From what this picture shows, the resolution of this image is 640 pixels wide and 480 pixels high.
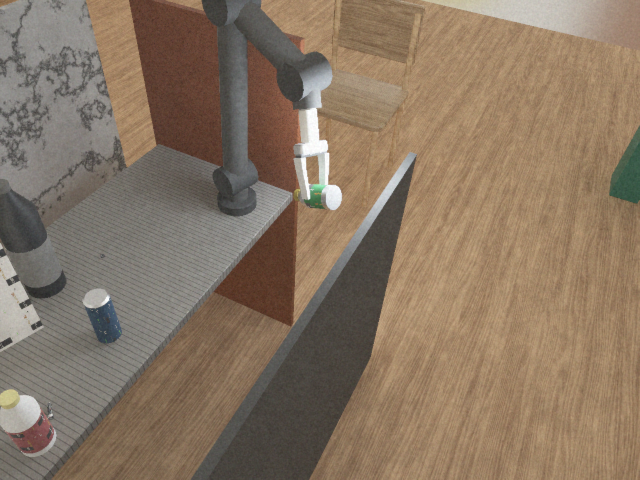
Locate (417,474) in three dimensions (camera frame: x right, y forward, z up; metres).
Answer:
(0.310, 1.653, -0.746)

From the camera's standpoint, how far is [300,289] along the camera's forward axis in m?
2.174

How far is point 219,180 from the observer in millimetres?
1426

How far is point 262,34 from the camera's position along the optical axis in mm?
1100

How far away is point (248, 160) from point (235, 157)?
0.081 m

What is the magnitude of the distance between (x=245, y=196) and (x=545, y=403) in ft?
4.267

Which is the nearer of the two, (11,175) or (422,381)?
(11,175)

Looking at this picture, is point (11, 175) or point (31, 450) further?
point (11, 175)

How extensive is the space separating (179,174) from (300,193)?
0.545 m

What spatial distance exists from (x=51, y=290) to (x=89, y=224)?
0.253 m

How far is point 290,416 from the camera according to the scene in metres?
1.056

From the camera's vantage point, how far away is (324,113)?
2328 millimetres

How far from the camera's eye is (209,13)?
43.30 inches

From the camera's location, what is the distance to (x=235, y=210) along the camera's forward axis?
4.796 feet

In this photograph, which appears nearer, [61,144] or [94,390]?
[94,390]

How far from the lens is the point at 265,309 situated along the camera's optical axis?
2041mm

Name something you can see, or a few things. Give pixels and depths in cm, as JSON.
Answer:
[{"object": "bottle", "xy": [29, 244], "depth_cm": 112.1}]

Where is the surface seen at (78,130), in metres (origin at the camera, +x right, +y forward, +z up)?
(-0.764, 1.643, 0.346)
